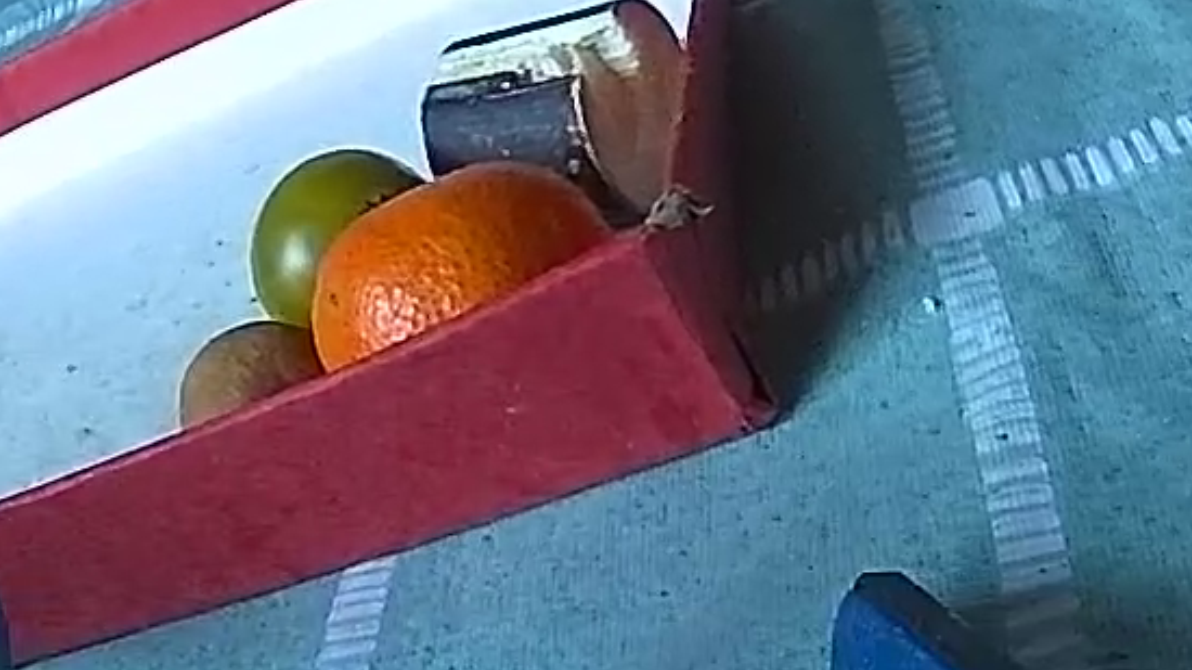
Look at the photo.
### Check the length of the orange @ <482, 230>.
My estimate is 40 mm.

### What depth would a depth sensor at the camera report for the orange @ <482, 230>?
Close to 210 mm.

